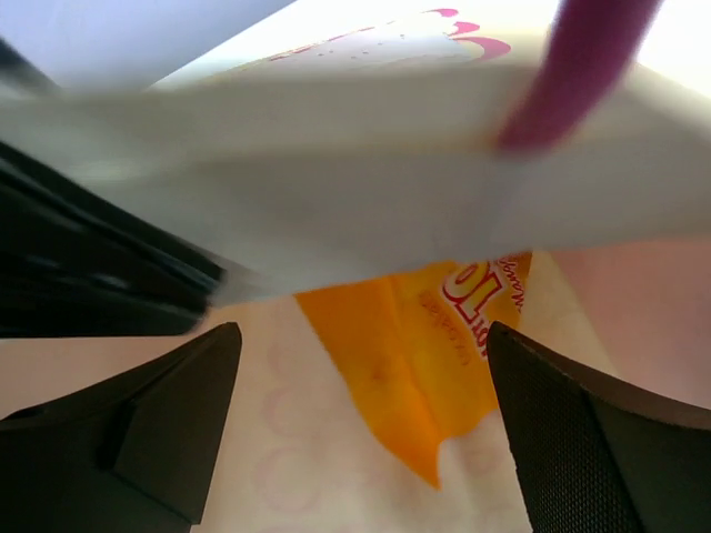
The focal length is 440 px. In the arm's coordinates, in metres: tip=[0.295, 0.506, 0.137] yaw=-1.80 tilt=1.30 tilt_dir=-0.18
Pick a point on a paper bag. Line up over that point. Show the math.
Paper bag: at (278, 455)
Spot straight below the gripper: (396, 381)
Offset right in the image ~ -0.072 m
Offset up in the image ~ -0.037 m
Image right, in the arm's axes = (cos(yaw), sin(yaw)) = (cos(-1.80), sin(-1.80)) = (-0.227, -0.974)
Image up, in the arm's axes = (-sin(yaw), cos(yaw)) = (0.974, -0.227)
Move = offset right * image right + offset up * image up = -0.072 * (-0.227, -0.974) + (-0.037) * (0.974, -0.227) = (-0.020, 0.079) m
Target = tip + move = (0.295, 0.506) + (-0.020, 0.079) = (0.275, 0.585) m
Distance to move = sqrt((-0.020)**2 + 0.079**2) = 0.081 m
Lined up before the move (within 0.02 m)? 0.081 >= 0.02, so no
